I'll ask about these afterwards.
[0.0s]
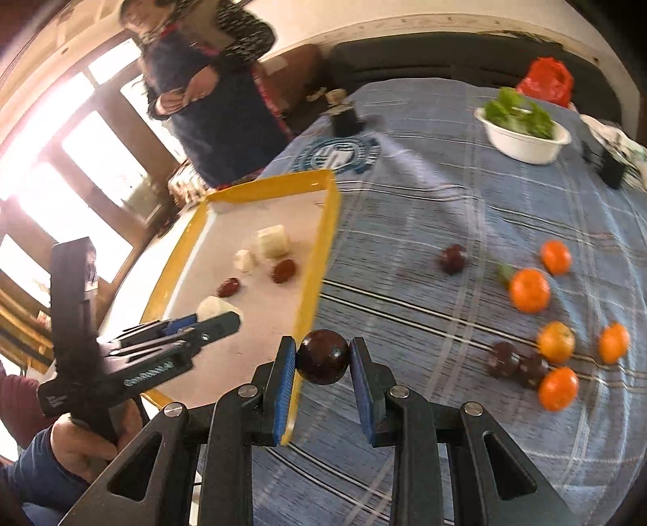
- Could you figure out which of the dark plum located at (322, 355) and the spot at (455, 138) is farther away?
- The spot at (455, 138)
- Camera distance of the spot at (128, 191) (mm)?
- 2174 millimeters
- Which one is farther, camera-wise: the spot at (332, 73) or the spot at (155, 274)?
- The spot at (155, 274)
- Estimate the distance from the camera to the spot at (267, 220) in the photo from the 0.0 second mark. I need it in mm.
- 345 millimeters
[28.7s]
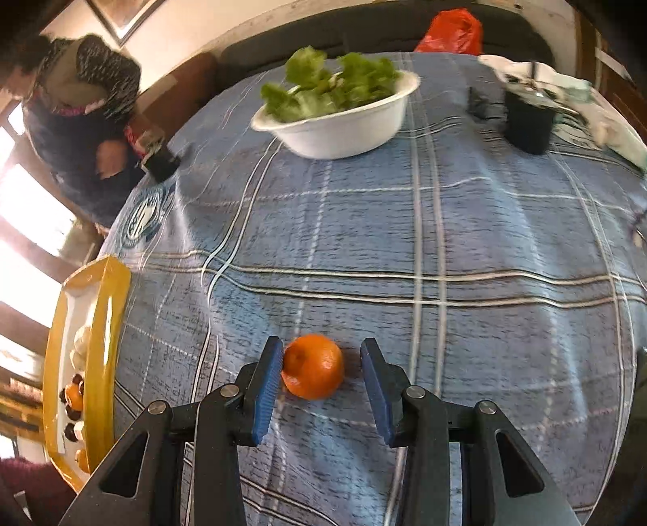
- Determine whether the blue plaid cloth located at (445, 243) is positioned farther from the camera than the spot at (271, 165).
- No
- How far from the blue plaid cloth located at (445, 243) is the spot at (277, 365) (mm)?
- 121 millimeters
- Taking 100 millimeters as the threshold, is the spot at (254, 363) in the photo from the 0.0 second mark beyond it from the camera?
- Yes
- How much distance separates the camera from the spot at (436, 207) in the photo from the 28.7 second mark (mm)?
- 151 millimeters
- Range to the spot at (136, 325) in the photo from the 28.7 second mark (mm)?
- 212 millimeters
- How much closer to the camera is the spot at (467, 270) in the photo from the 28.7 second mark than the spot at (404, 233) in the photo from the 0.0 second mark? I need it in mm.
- 125 millimeters
